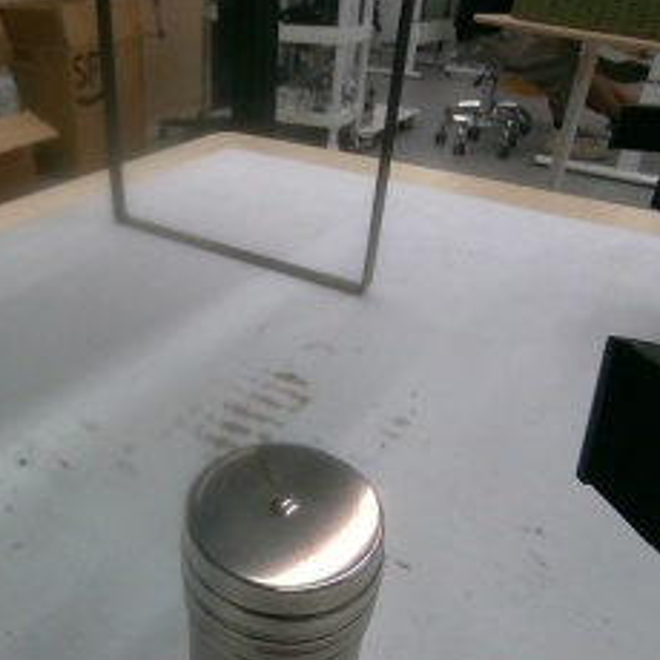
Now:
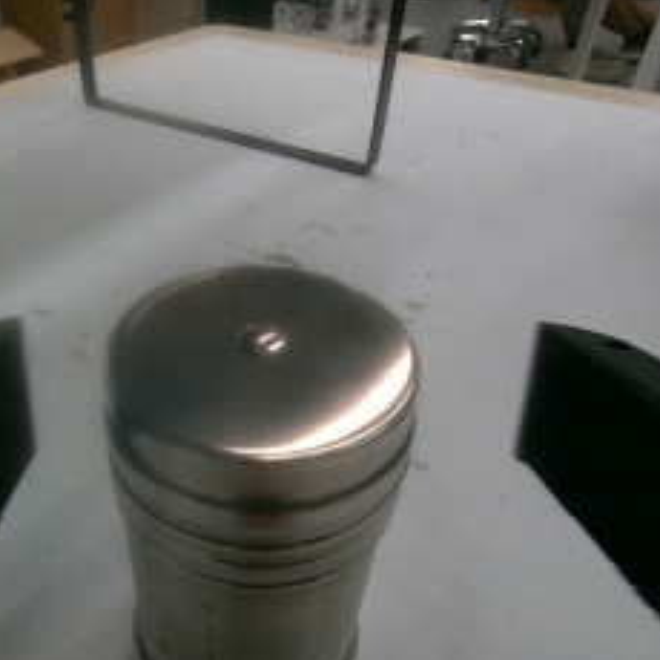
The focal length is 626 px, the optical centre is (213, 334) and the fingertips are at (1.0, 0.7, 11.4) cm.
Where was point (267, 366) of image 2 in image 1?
[287, 524]
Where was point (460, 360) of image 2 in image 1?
[438, 471]
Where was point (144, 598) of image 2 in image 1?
out of view
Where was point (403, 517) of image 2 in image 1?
[387, 610]
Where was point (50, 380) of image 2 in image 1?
[102, 489]
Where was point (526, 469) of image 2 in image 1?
[488, 569]
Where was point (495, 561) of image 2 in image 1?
[461, 646]
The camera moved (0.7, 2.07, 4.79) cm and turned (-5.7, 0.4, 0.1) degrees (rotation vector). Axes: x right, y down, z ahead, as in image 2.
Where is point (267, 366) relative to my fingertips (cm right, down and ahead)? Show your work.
In image 1: (287, 524)
Lens distortion: small
Without the rotation = (287, 524) rotated by (5.7, -0.4, -0.1) degrees = (281, 458)
Parallax in y = 458 - 366 = 92 px
Pixels from centre = 458 - 334 = 124 px
Depth = (focal length * move down - pixels from centre * move ahead) / parallax = (626 * 2.07 - 124 * 4.79) / 92 = (1295.82 - 593.96) / 92 = 701.86 / 92 = 7.6 cm
Right of the camera = (x - centre x) * depth / focal length = (267 - 213) * 7.6 / 626 = 0.7 cm
Down from the camera = (y - centre y) * depth / focal length = (366 - 334) * 7.6 / 626 = 0.4 cm
Offset = (right, down, depth) - fingertips = (0.7, 0.4, 7.6) - (1.0, 0.7, 11.4) = (-0.3, -0.3, -3.8) cm
Would closing now pinch that exact spot? maybe
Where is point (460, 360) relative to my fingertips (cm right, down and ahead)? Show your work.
In image 1: (438, 471)
Lens distortion: small
Without the rotation = (438, 471) rotated by (5.7, -0.4, -0.1) degrees = (430, 406)
Parallax in y = 406 - 360 = 46 px
Pixels from centre = 406 - 334 = 72 px
Depth = (focal length * move down - pixels from centre * move ahead) / parallax = (626 * 2.07 - 72 * 4.79) / 46 = (1295.82 - 344.88) / 46 = 950.94 / 46 = 20.7 cm
Right of the camera = (x - centre x) * depth / focal length = (460 - 213) * 20.7 / 626 = 8.2 cm
Down from the camera = (y - centre y) * depth / focal length = (360 - 334) * 20.7 / 626 = 0.9 cm
Offset = (right, down, depth) - fingertips = (8.2, 0.9, 20.7) - (1.0, 0.7, 11.4) = (7.2, 0.2, 9.3) cm
Would closing now pinch that exact spot? no
